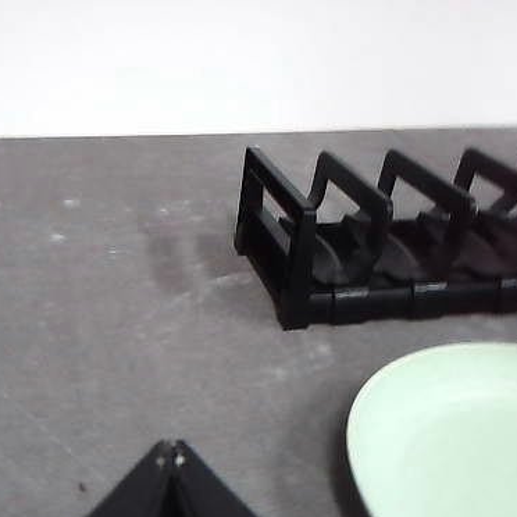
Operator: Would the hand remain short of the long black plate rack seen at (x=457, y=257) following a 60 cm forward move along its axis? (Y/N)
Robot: N
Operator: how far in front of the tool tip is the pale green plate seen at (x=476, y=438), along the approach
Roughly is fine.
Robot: around 15 cm
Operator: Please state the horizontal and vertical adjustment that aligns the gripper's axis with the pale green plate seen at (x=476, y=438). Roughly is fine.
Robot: 15 cm right and 8 cm down
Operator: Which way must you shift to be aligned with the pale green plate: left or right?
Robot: right
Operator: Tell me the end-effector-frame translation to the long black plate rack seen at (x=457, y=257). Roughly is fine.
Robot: 19 cm right, 3 cm down and 30 cm forward
